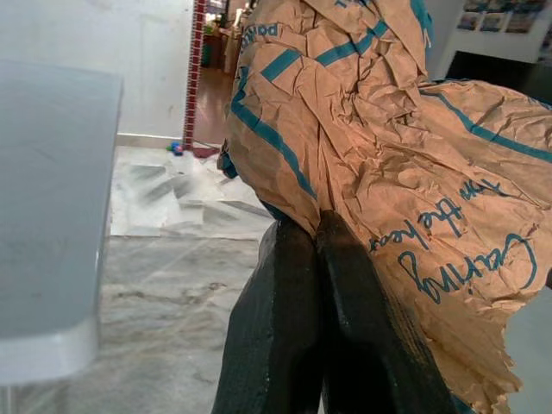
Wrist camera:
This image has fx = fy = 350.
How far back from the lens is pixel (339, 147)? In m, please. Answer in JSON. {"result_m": 0.112}
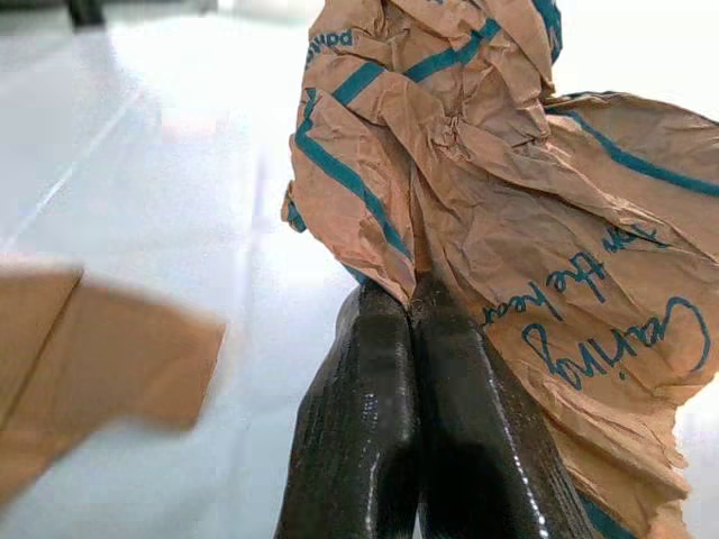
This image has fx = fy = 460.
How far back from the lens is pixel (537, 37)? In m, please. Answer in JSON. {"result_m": 0.106}
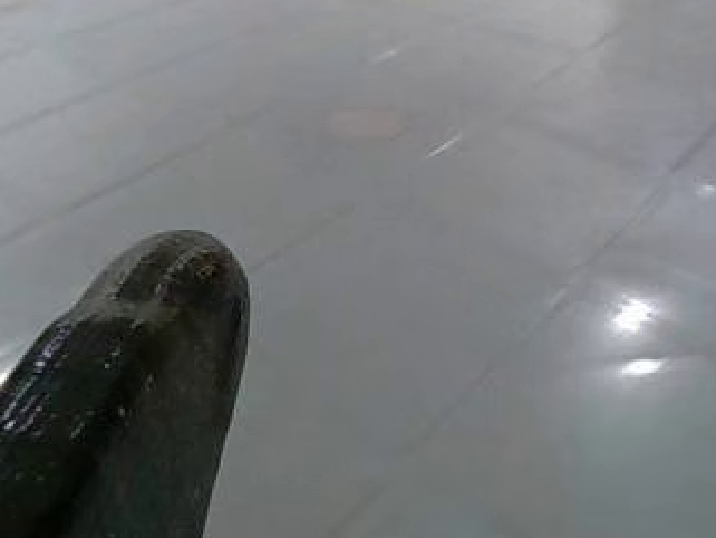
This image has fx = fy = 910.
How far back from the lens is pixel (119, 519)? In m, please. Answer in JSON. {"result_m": 0.070}
